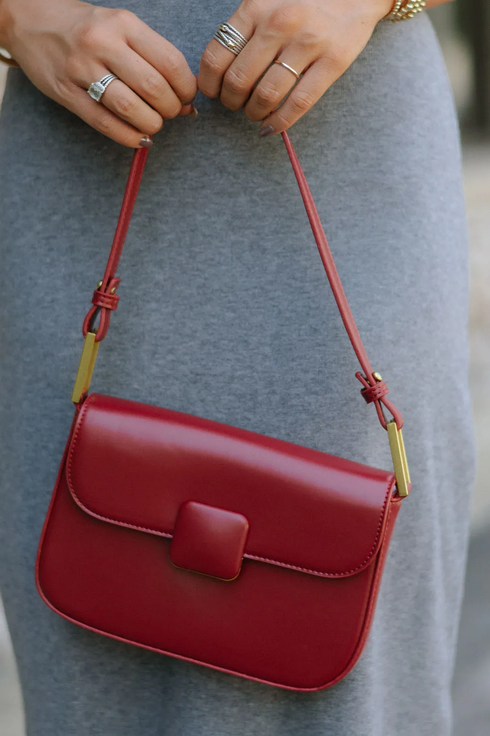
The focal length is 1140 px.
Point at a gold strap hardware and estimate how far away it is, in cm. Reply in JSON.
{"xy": [85, 367], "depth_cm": 68.9}
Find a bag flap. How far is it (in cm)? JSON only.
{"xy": [228, 477], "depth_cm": 68.6}
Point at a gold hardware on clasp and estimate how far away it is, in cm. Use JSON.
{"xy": [398, 458], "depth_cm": 68.2}
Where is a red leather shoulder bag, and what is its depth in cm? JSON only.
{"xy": [217, 521], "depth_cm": 68.2}
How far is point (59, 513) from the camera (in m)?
0.705
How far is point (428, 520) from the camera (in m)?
0.762
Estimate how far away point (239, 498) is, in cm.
68.5
